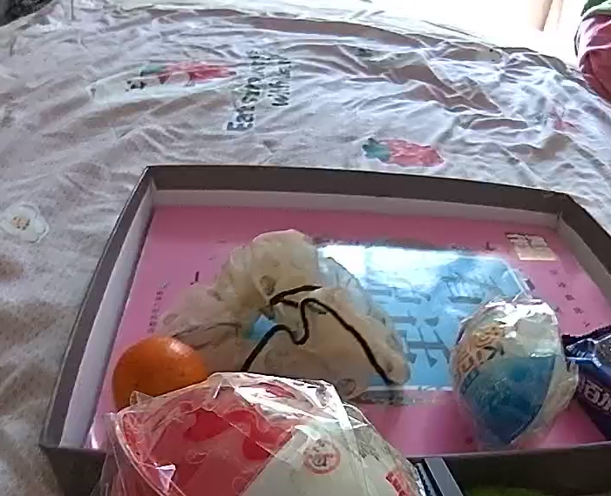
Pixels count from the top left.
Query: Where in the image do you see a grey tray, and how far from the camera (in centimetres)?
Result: 109,287, 24.6 centimeters
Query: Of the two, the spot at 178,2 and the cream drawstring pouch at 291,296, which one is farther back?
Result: the spot at 178,2
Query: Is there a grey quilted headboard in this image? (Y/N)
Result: N
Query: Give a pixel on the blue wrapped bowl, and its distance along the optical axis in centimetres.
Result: 510,376, 18.1 centimeters
